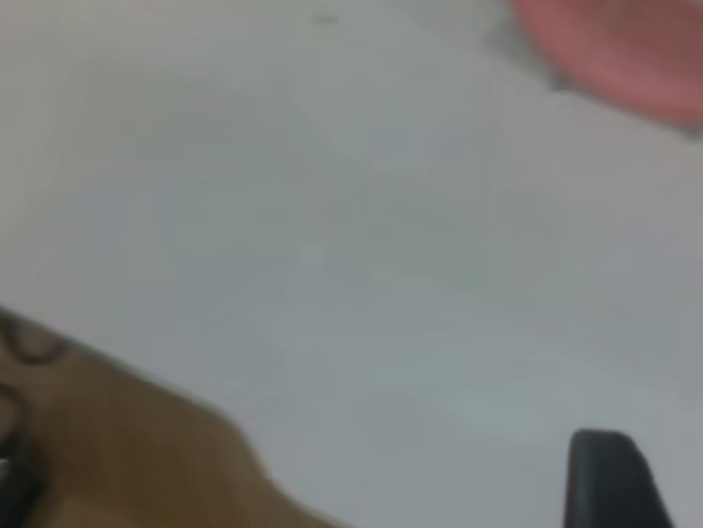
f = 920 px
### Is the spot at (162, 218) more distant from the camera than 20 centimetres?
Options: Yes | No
Yes

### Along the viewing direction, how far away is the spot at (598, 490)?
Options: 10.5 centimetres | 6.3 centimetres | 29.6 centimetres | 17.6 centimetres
10.5 centimetres

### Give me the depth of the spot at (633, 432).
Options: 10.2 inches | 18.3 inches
18.3 inches

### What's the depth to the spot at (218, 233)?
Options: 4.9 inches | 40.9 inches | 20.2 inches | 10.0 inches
20.2 inches

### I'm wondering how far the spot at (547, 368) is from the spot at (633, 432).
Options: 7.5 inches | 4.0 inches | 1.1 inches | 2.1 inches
2.1 inches

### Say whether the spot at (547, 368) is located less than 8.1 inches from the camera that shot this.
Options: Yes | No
No

